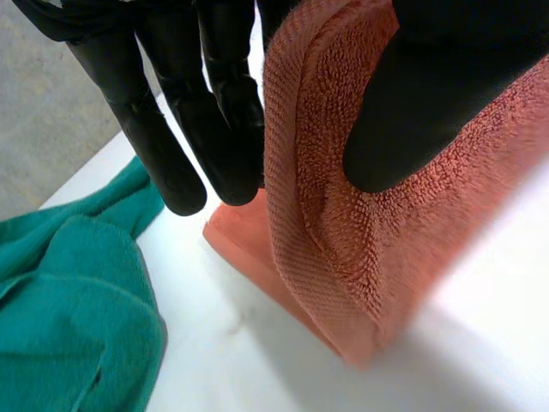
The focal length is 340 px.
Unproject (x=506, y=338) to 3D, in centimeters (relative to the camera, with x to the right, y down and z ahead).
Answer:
(10.9, 6.1, 15.7)

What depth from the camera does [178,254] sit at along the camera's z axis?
0.315 metres

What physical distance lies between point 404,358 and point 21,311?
1.017ft

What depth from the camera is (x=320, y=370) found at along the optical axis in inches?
7.38

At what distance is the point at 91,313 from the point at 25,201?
532 mm

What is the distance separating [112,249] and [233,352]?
6.40 inches

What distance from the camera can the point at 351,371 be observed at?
179 millimetres

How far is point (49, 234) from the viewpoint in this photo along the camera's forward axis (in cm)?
35.8

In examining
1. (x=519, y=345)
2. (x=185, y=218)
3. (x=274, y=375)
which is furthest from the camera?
(x=185, y=218)

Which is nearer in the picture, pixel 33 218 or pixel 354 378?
pixel 354 378

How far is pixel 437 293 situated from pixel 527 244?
0.054m

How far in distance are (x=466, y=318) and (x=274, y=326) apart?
111mm

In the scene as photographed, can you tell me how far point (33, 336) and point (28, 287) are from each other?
0.093m

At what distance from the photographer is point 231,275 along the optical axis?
265 mm

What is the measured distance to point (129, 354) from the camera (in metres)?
0.225

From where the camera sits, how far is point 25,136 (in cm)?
59.4

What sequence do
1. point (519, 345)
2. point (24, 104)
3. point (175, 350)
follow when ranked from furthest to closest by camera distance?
point (24, 104), point (175, 350), point (519, 345)

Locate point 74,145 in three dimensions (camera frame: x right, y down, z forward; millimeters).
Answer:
(-386, -122, 641)

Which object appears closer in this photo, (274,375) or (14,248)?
(274,375)

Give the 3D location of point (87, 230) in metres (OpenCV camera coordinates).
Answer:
(-0.180, 0.021, 0.322)

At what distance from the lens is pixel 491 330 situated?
161mm

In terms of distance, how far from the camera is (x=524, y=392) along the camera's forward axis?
145 mm

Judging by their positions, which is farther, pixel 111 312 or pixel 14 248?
pixel 14 248
